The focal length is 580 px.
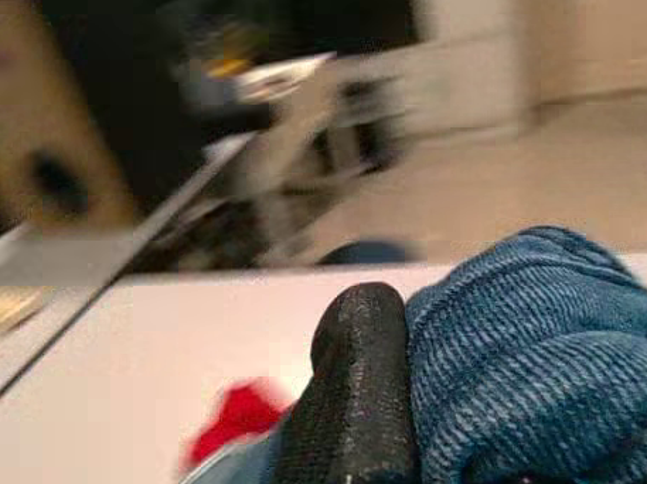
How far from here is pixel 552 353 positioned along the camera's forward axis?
0.197 ft

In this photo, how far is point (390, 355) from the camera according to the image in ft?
0.23

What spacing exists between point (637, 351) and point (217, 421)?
424 mm

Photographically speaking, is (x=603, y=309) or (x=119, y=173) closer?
(x=603, y=309)

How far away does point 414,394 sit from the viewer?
6.6cm

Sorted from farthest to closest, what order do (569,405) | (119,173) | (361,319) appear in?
(119,173)
(361,319)
(569,405)

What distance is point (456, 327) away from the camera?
0.07 metres

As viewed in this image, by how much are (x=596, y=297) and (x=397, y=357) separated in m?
0.03

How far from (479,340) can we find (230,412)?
1.353 ft

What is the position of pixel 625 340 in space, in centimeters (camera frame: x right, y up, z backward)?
(3.4, -1.1, -6.1)

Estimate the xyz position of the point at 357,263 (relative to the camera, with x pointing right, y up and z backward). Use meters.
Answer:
(0.077, -0.053, -1.315)

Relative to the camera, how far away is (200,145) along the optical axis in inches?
39.19

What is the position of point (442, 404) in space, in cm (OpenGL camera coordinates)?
(1.3, -1.8, -6.2)

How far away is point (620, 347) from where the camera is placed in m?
0.06

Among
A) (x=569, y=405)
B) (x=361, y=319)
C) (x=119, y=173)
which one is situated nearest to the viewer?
(x=569, y=405)

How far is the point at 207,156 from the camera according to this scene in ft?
3.31

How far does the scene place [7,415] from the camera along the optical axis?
56.8 centimetres

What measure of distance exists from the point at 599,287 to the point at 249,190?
43.46 inches

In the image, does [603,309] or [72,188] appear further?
[72,188]

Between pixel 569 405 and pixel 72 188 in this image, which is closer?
pixel 569 405

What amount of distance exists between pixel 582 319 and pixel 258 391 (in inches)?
16.52

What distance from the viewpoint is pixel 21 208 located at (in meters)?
0.91

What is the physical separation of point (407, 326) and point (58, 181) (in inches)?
34.89
